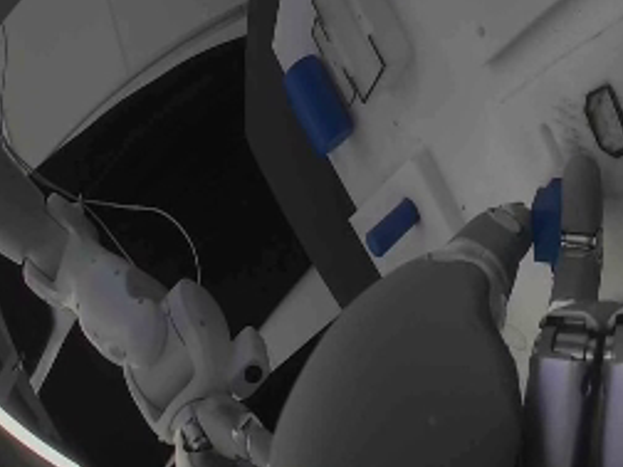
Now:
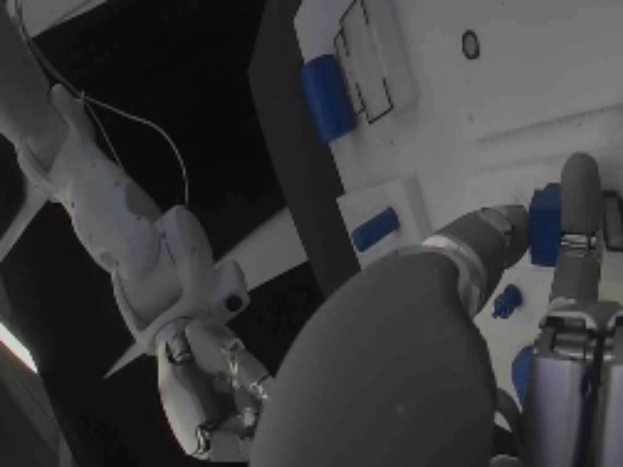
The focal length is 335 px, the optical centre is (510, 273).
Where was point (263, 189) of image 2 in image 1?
[285, 253]
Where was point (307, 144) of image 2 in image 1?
[305, 169]
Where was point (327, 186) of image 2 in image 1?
[336, 209]
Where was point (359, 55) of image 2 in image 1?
[339, 29]
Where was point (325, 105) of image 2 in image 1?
[315, 111]
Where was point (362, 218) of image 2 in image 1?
[374, 221]
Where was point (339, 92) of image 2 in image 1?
[328, 91]
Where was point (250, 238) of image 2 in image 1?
[282, 304]
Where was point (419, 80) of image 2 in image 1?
[410, 25]
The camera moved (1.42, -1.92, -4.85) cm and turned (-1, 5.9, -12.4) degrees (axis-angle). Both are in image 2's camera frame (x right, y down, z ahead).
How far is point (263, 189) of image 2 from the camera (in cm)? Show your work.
In image 1: (285, 253)
Lens distortion: too large to triangulate
Depth by eye ≈ 119.0 cm
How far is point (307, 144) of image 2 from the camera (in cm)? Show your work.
In image 1: (305, 169)
Lens distortion: too large to triangulate
Depth by eye ≈ 37.8 cm
